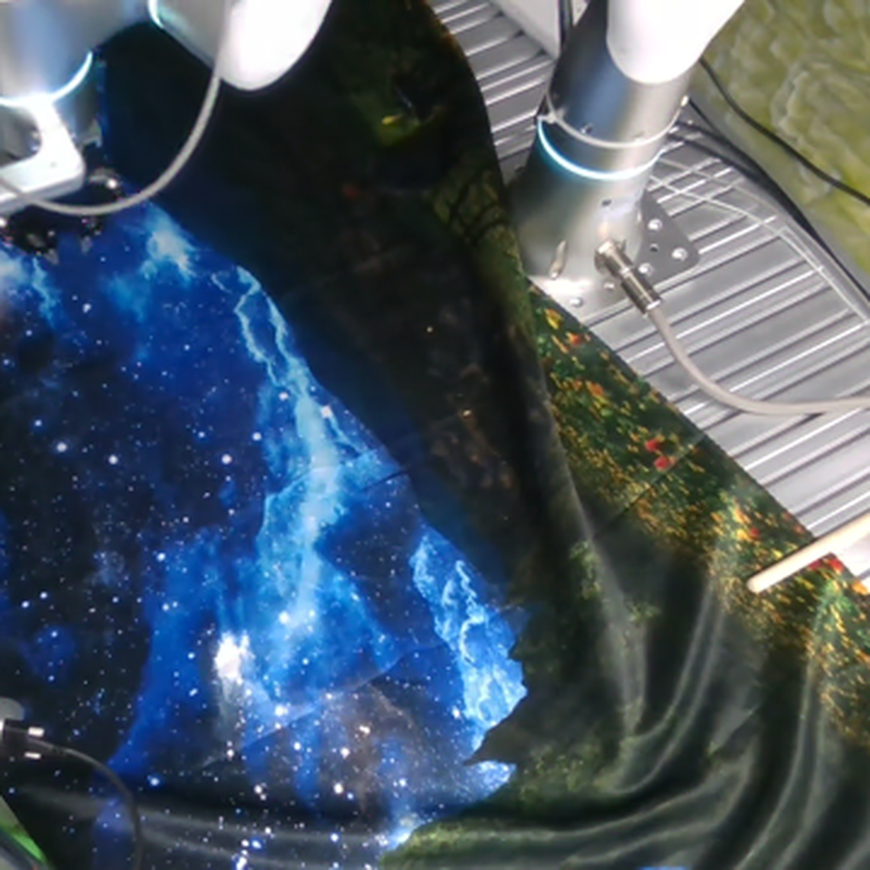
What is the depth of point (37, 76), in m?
0.74
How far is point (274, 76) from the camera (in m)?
0.75
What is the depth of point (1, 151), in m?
0.83
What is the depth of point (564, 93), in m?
1.03
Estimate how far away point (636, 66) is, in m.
0.95
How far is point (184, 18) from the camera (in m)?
0.72
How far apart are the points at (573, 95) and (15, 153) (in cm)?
50.8
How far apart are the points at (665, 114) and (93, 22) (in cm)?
55.0
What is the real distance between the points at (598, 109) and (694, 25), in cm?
11.8
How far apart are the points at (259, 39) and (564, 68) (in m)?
0.42
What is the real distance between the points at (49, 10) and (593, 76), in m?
0.51
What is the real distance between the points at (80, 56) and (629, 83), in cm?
48.7
